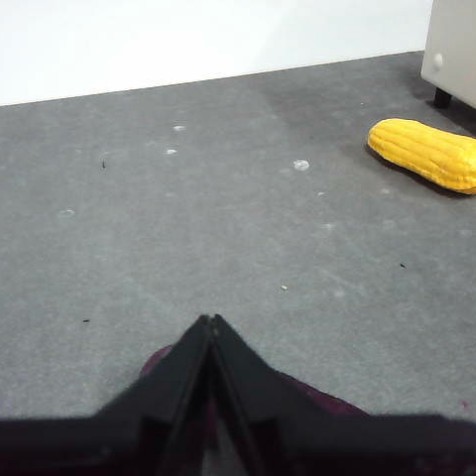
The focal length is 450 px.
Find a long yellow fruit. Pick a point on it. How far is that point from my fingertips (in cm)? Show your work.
Where the fingertips would meet: pixel (213, 346), depth ≈ 12.3 cm
Long yellow fruit: pixel (458, 163), depth ≈ 36.1 cm
Ahead = object depth - fingertip depth = 36.1 - 12.3 = 23.8 cm
Right of the fingertips ≈ 19.7 cm
Down from the fingertips ≈ -9.0 cm
Distance = √(ahead² + right² + down²) = √(23.8² + 19.7² + (-9.0)²) = 32.2 cm
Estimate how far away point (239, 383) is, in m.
0.089
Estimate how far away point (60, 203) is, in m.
0.431
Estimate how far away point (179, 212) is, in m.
0.399
